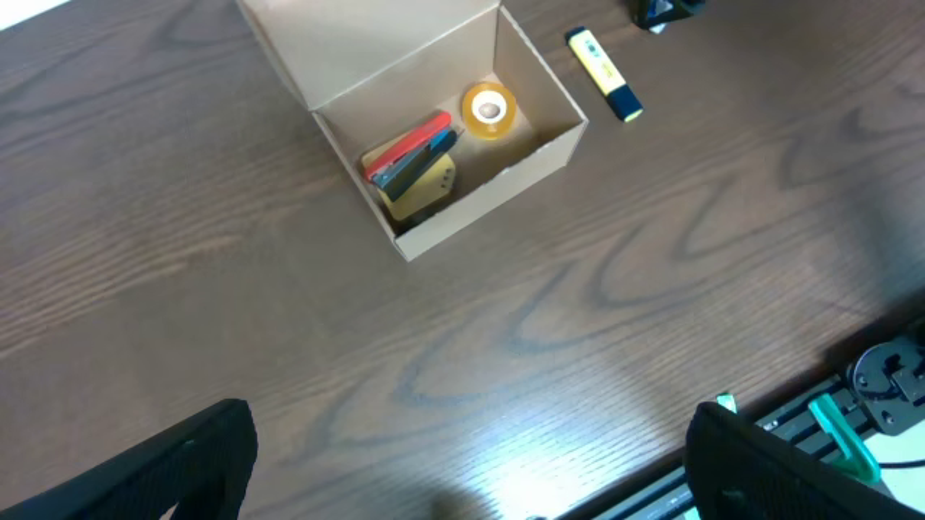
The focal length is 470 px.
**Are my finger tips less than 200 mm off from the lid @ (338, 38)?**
no

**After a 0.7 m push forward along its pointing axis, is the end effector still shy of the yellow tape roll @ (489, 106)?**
no

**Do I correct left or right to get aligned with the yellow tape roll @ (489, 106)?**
right

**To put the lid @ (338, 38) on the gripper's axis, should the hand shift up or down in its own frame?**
up

